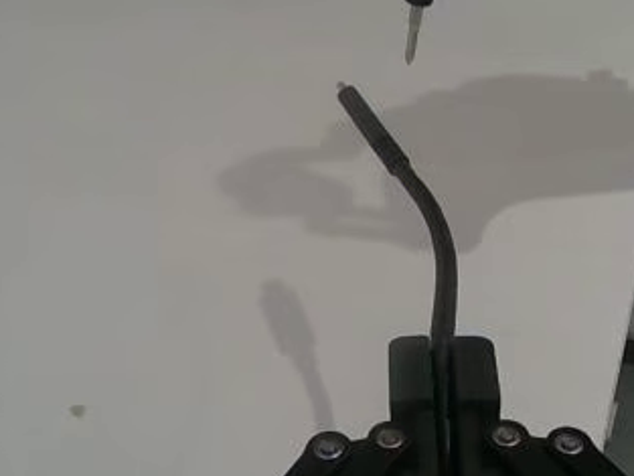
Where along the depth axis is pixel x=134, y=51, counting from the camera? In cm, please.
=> Pixel x=134, y=51 sits about 46 cm away.
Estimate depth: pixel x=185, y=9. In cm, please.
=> Approximately 49 cm.
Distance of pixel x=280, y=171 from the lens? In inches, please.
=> It's about 14 in away.
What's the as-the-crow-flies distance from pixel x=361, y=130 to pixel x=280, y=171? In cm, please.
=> Roughly 4 cm.
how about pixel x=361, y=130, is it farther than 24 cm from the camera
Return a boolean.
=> true
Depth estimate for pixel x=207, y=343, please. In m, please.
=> Estimated at 0.31 m.
